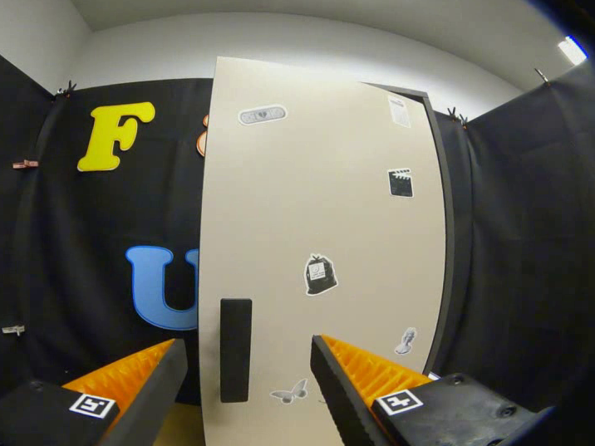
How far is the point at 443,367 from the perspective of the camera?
932 millimetres

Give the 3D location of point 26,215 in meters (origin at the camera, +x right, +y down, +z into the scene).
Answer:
(-1.006, -0.037, 0.641)

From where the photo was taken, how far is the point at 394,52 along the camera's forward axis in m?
1.191

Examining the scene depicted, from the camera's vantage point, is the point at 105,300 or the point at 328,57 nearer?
the point at 105,300

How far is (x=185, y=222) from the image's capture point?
0.789 meters

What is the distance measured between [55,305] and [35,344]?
9.09 inches

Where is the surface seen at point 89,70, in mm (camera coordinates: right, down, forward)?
(-1007, -925, 863)

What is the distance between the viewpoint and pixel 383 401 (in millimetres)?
70

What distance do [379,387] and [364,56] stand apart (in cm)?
152.0

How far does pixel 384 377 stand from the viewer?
0.095m

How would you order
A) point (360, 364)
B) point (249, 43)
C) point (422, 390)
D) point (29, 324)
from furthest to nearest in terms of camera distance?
point (249, 43)
point (29, 324)
point (360, 364)
point (422, 390)

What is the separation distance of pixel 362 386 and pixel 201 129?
970 mm

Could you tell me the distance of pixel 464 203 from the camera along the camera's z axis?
1.077 m

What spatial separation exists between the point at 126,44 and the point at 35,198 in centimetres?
104.4

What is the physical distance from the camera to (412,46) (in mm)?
1252

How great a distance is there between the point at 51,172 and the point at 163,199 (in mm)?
536

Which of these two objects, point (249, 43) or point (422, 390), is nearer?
point (422, 390)

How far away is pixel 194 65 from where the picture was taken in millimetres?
944

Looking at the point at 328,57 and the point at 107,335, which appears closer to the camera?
the point at 107,335

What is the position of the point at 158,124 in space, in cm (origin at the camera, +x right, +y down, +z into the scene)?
(-49.2, -41.9, 84.1)

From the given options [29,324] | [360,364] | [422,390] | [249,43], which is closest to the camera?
[422,390]

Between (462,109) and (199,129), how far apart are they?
4.555 ft

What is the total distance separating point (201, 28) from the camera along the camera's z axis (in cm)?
100.9
